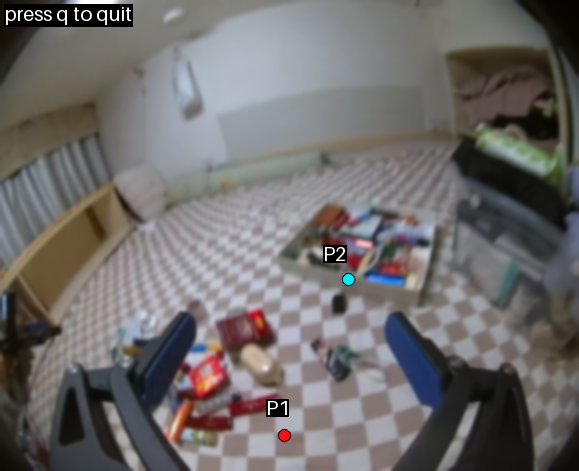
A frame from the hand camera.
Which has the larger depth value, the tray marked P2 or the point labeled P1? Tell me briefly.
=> The tray marked P2, by depth.
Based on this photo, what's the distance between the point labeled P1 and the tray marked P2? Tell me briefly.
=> About 11.1 inches apart.
